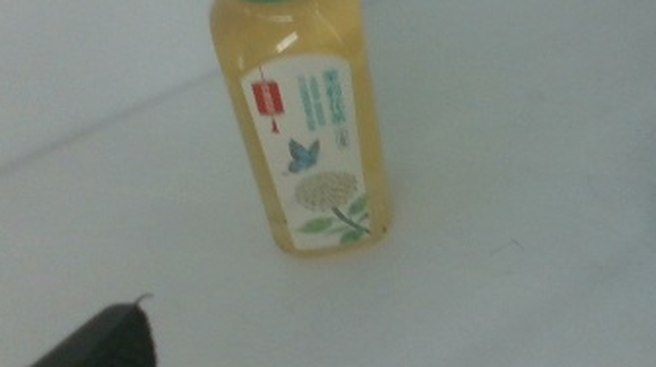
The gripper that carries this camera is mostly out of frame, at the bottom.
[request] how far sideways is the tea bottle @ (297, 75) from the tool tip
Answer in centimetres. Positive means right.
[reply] -4.3
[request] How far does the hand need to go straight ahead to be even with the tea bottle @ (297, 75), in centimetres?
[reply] 22.8
